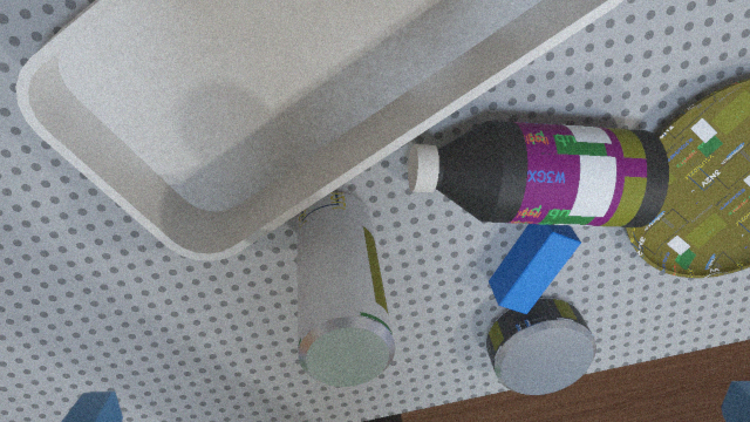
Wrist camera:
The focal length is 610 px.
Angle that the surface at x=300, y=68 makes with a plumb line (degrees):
90
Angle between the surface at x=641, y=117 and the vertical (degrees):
90
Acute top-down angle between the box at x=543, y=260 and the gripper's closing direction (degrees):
64
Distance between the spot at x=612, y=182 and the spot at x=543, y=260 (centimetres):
9
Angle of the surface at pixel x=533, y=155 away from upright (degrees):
41
